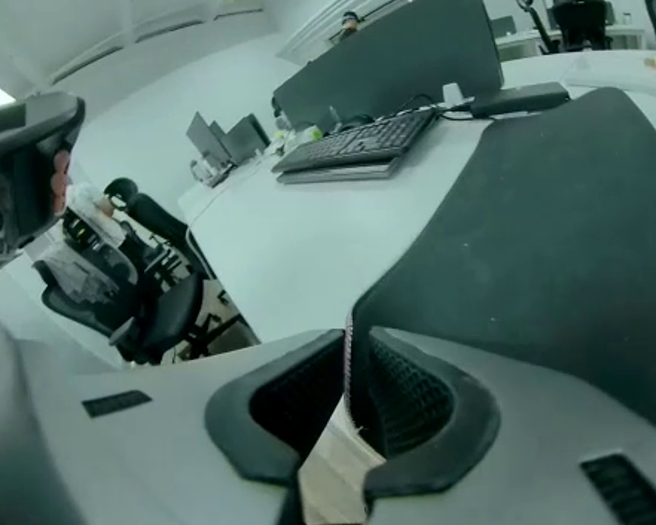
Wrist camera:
Quick one: how much further out is pixel (503, 51) than pixel (464, 58)? Round it. Say it as you would aloud.
=> one hundred twelve centimetres
How far off is pixel (464, 58) from pixel (283, 237)? Round it. Say it as you would aloud.
=> fifty centimetres
Of pixel (168, 78) and pixel (252, 158), which one is farther from the camera?
=> pixel (168, 78)
37 centimetres — is pixel (240, 301) closer than that to the camera? (yes/no)
=> yes
Estimate how far pixel (252, 158) lies from pixel (503, 51) in the physical scene. Round it. Say it as you would aloud.
=> three hundred seven centimetres
